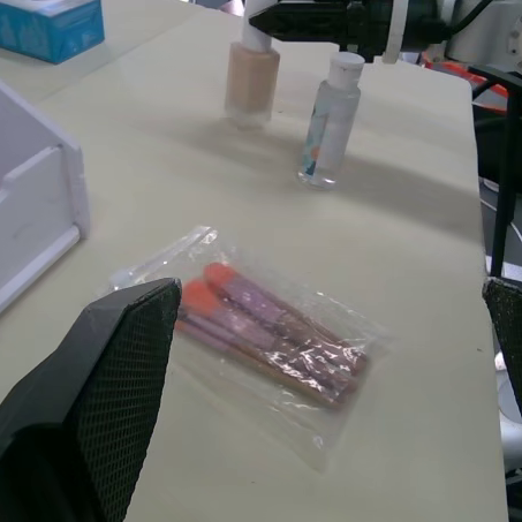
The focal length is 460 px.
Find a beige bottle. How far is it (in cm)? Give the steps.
Pixel: (250, 78)
Edges: (230, 46), (274, 50)
Size in the image = √((274 - 230)² + (50 - 46)²) = 44 px
True size ≈ 3.7 cm
Distance = focal length · true size / size in the image = 460 · 3.7 / 44 = 38.7 cm
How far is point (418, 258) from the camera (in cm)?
32.3
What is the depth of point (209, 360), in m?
0.233
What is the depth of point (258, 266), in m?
0.288
